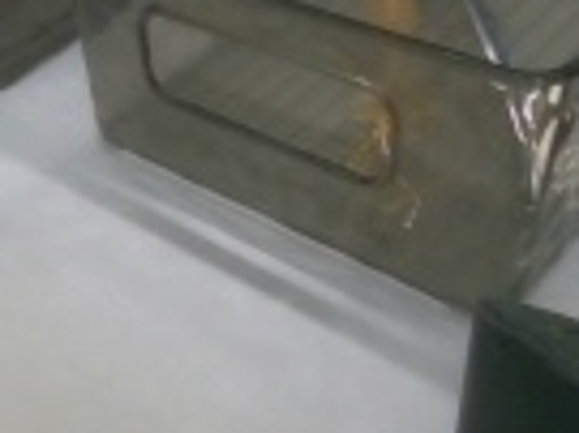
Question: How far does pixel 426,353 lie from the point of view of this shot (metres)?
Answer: roughly 0.253 m

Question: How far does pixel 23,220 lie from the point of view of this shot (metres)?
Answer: roughly 0.291 m

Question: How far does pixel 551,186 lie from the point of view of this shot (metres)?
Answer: roughly 0.235 m

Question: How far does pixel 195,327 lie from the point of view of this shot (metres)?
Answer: roughly 0.258 m

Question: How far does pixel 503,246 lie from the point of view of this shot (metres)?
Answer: roughly 0.242 m

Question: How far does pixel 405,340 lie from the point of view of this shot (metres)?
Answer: roughly 0.256 m

